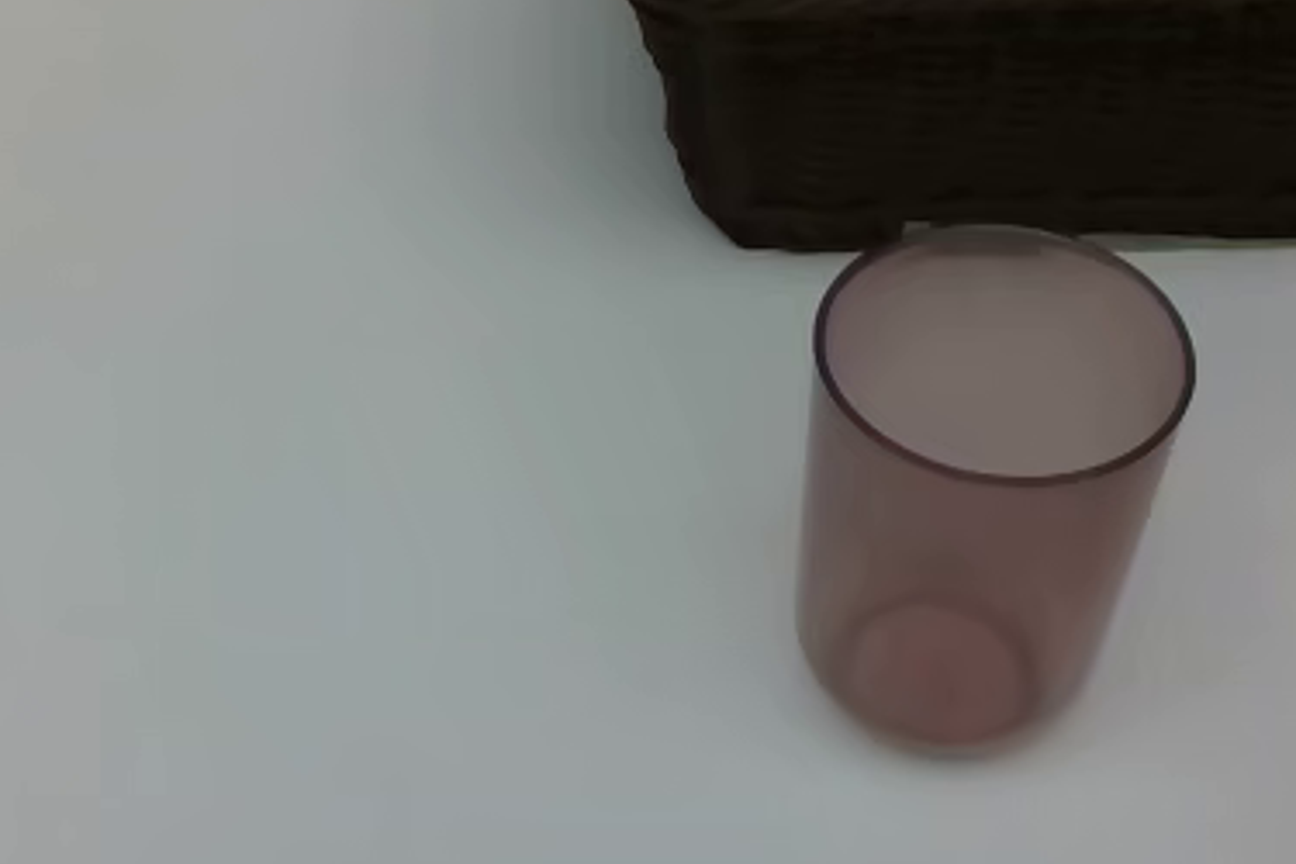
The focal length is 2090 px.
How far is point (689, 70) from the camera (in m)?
0.49
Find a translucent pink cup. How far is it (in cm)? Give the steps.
Position in the image: (1007, 371)
Edges: (978, 746), (1014, 229)
Apparent size = sqrt((1014 - 978)**2 + (746 - 229)**2) = 518 px
Real size ~ 10.5 cm
Depth = focal length * real size / apparent size = 2090 * 10.5 / 518 = 42.4 cm
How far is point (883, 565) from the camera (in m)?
0.39
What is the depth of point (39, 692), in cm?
45.0
